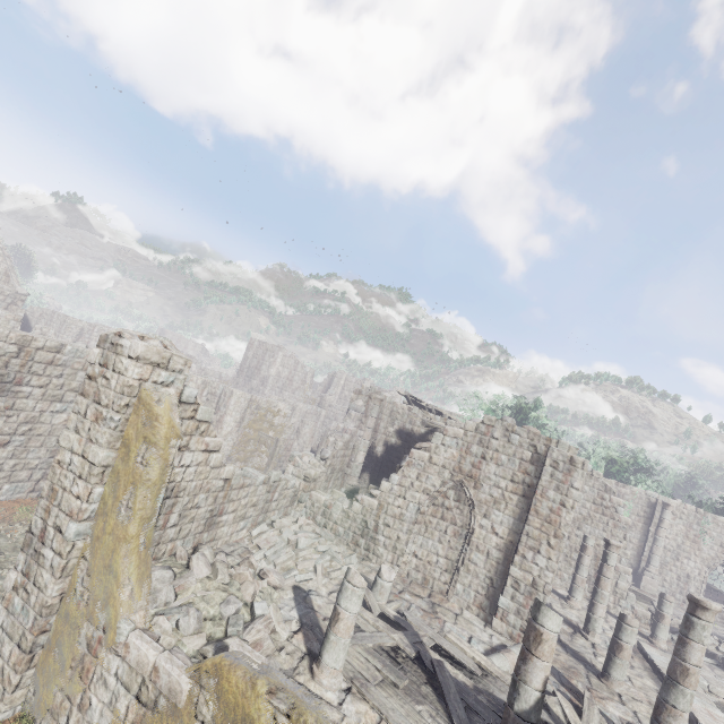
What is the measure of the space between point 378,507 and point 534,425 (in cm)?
2214

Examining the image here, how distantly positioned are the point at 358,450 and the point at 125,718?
1473 cm

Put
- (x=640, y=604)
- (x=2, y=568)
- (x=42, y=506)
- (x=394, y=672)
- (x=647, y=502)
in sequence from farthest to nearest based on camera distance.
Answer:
1. (x=647, y=502)
2. (x=640, y=604)
3. (x=2, y=568)
4. (x=394, y=672)
5. (x=42, y=506)

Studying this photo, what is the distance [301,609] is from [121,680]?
15.4 ft

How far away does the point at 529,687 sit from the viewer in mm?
6492

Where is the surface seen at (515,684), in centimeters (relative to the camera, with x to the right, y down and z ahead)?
(282, 593, 665)

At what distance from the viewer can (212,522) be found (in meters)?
11.1

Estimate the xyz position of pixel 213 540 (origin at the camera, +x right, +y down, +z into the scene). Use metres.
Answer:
(-4.67, 5.60, 11.38)

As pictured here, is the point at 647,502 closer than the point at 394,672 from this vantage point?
No

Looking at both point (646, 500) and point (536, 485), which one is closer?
point (536, 485)

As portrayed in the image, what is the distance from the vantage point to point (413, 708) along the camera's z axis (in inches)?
300

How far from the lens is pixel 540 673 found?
6.49m

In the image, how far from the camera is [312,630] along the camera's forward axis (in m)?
9.23

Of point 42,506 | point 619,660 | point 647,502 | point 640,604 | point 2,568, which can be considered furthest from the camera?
point 647,502

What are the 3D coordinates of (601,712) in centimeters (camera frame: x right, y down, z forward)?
(652, 954, 986)

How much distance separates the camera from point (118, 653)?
6.29m

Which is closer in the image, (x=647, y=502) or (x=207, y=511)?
(x=207, y=511)

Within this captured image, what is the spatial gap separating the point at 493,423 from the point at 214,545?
10771 millimetres

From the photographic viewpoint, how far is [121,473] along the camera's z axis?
23.7 feet

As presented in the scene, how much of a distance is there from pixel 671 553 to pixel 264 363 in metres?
45.1

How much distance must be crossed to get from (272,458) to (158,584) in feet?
29.8

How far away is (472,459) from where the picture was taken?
14.2m

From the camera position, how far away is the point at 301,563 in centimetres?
1172
